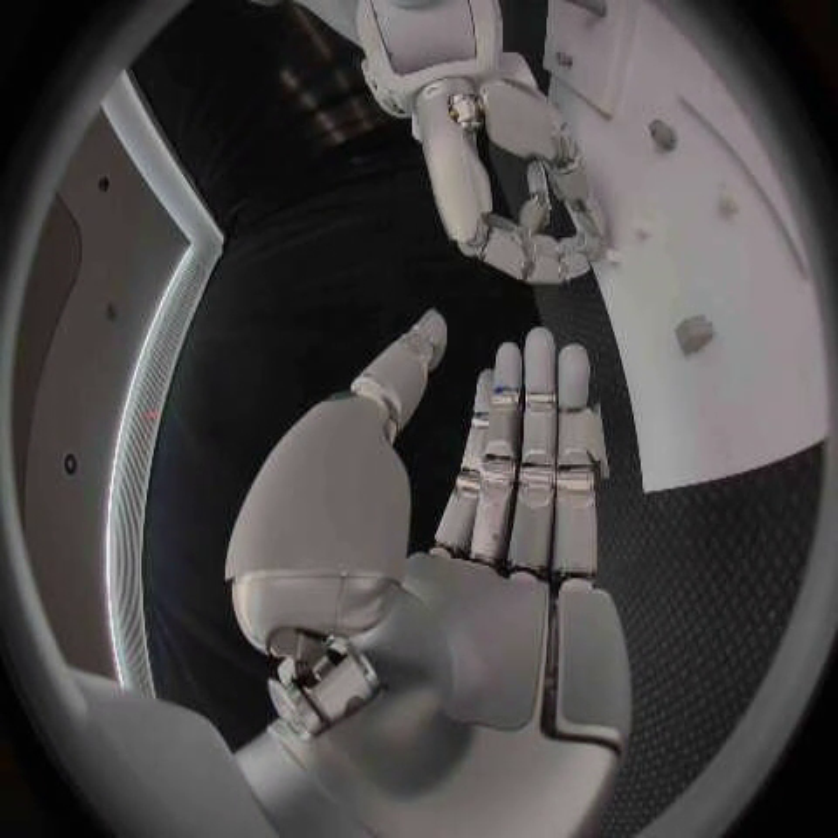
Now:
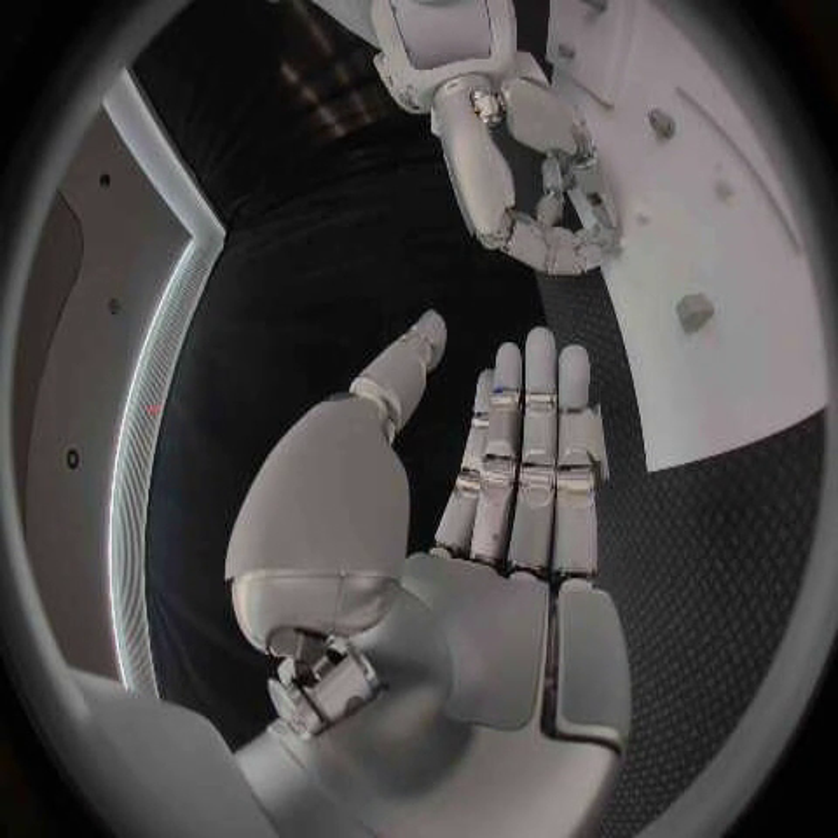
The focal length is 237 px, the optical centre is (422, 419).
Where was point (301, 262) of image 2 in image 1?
[299, 268]
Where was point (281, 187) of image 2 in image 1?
[281, 192]
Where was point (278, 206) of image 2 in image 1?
[277, 212]
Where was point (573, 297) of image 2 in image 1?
[570, 309]
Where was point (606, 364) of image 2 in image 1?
[603, 379]
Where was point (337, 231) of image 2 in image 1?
[336, 237]
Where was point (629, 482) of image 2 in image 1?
[625, 500]
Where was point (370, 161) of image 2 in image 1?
[370, 167]
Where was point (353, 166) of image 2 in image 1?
[352, 172]
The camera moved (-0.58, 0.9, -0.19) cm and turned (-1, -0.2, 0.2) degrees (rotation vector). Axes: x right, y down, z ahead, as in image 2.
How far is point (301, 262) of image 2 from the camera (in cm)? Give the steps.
Match in image 1: (299, 268)
Lens distortion: too large to triangulate
Depth by eye ≈ 94.6 cm
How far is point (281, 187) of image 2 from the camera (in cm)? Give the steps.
Match in image 1: (281, 192)
Lens distortion: too large to triangulate
Depth by eye ≈ 108.4 cm
